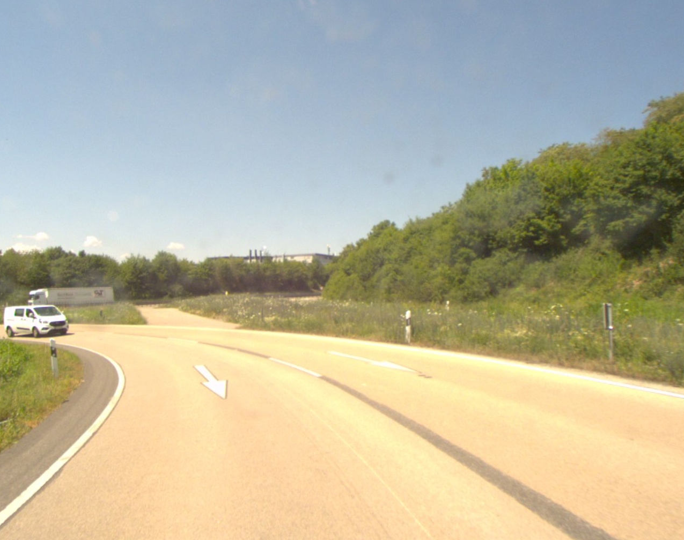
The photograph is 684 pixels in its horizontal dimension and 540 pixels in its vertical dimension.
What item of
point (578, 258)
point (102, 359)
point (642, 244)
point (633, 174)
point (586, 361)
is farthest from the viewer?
point (578, 258)

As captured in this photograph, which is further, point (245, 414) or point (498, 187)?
point (498, 187)

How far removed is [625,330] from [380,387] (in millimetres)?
8117

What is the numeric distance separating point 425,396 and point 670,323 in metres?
9.87

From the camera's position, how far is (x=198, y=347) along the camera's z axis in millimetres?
18670

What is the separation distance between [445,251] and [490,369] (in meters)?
40.4

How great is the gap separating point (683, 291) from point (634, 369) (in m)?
22.9

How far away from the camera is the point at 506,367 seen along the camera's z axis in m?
10.7

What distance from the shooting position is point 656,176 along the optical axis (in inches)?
1285

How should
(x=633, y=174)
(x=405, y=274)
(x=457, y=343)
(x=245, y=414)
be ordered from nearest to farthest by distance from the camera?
(x=245, y=414) < (x=457, y=343) < (x=633, y=174) < (x=405, y=274)

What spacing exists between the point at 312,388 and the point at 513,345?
5.47 m

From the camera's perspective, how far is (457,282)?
4846cm

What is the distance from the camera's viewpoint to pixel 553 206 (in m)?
41.2

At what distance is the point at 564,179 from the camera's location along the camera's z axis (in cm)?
4141

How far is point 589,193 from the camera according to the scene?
38897 mm

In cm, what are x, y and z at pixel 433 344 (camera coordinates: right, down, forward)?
(258, 224, 1473)

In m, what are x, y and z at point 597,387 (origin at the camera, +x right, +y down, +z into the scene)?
(4.04, 1.94, 8.33)

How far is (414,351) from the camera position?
46.5 feet

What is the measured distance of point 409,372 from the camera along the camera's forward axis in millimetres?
10571

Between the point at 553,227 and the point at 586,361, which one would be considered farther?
the point at 553,227

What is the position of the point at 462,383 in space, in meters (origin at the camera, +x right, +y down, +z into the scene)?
(2.11, 2.09, 9.08)

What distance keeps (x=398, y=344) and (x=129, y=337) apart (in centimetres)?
1651

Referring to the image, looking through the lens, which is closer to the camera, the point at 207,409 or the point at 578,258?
the point at 207,409
